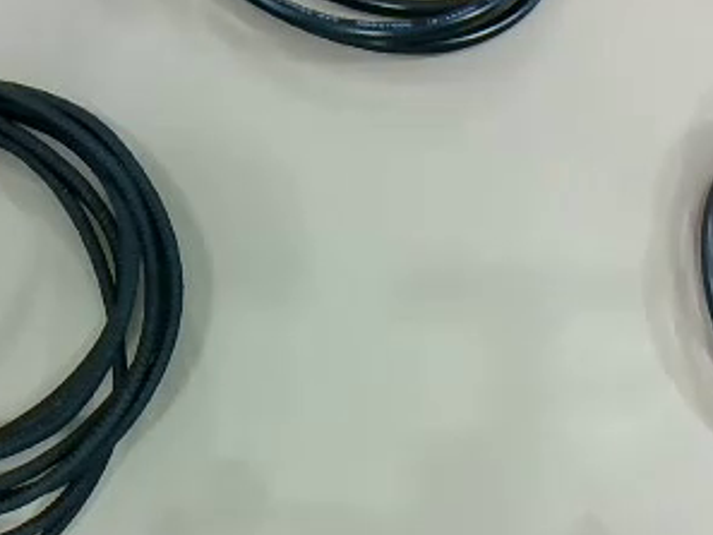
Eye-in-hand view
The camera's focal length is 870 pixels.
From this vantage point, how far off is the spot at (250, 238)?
26.2 cm.

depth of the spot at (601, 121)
30.5 cm.

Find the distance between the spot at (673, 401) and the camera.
28.9 cm.

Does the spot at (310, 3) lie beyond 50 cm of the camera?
No.

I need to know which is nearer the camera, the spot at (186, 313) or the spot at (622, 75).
The spot at (186, 313).

